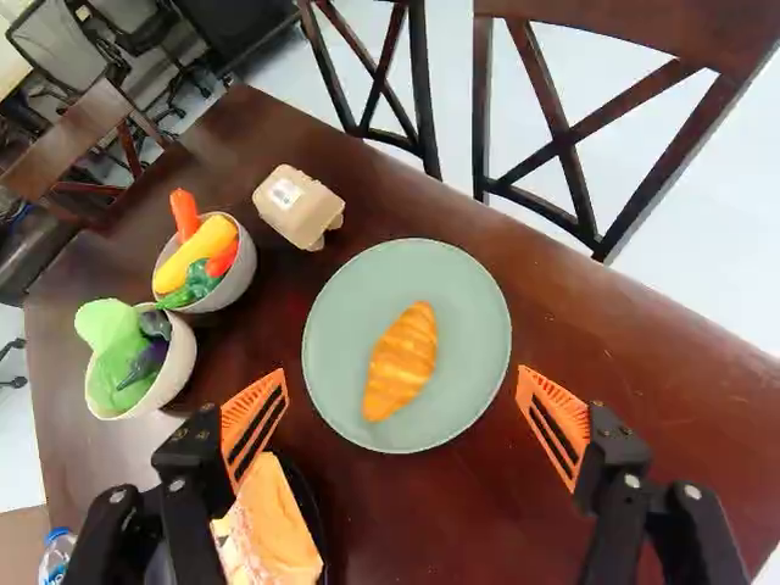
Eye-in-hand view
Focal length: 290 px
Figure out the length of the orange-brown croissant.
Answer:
126 mm, roughly.
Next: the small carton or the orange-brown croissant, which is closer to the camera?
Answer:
Looks like the orange-brown croissant.
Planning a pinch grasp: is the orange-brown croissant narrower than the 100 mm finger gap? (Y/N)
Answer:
Y
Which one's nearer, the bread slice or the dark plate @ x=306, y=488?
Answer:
The bread slice is nearer the lens.
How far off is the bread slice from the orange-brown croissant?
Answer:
Just about 192 mm.
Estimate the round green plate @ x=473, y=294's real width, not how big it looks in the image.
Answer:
Roughly 257 mm.
